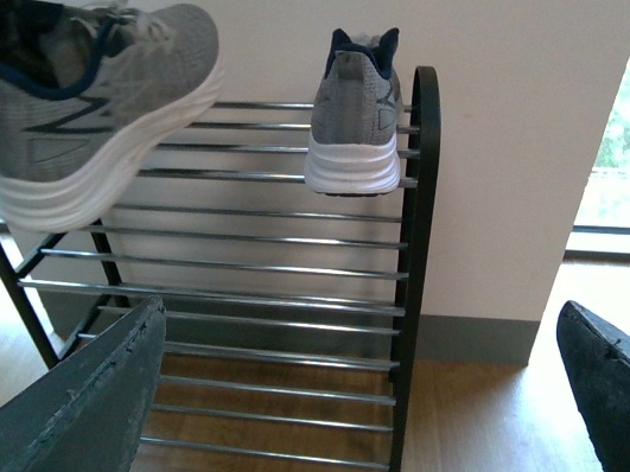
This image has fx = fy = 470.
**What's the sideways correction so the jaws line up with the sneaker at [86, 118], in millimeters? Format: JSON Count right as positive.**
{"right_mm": -162}

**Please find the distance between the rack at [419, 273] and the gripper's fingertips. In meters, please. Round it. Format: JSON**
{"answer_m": 0.40}

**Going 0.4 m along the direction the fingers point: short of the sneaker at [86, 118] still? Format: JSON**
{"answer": false}

